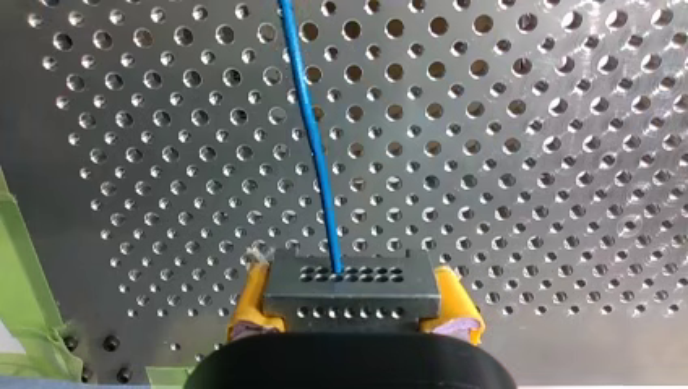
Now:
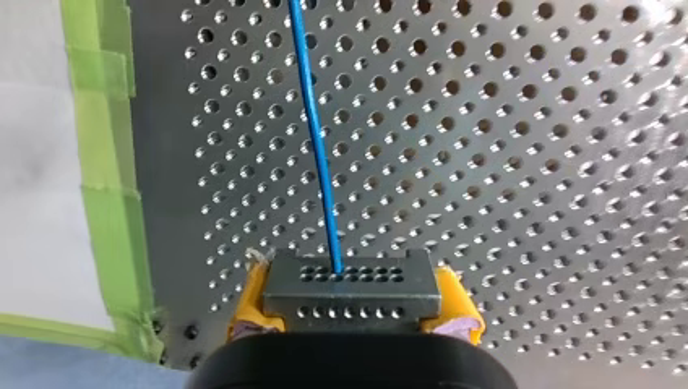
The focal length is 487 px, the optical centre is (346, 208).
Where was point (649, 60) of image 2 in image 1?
out of view
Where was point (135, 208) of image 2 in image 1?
[14, 214]
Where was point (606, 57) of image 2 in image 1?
out of view
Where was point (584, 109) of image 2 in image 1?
[502, 37]
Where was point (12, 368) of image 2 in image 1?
out of view
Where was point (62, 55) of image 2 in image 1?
out of view
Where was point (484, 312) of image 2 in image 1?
hidden
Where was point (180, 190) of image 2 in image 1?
[61, 186]
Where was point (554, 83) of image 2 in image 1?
[464, 10]
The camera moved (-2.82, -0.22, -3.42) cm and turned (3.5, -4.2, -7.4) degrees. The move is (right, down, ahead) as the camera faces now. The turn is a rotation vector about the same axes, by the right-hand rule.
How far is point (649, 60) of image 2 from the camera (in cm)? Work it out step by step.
Same point in image 1: out of view, so can't triangulate
Estimated depth ≈ 23.7 cm
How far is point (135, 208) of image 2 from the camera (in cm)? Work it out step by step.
Same point in image 1: (14, 214)
Lens distortion: small
With the camera's turn undone = (14, 214) rotated by (-3.5, 4.2, 7.4) degrees = (64, 204)
Parallax in x = 64 − 135 = -71 px
Pixels from centre = 64 − 346 = -282 px
Depth = (focal length × move right − pixels from centre × move ahead) ÷ parallax = (487 × (-2.82) − (-282) × (-3.42)) ÷ (-71) = (-1373.34 − 964.44) ÷ (-71) = -2337.78 ÷ (-71) = 32.9 cm
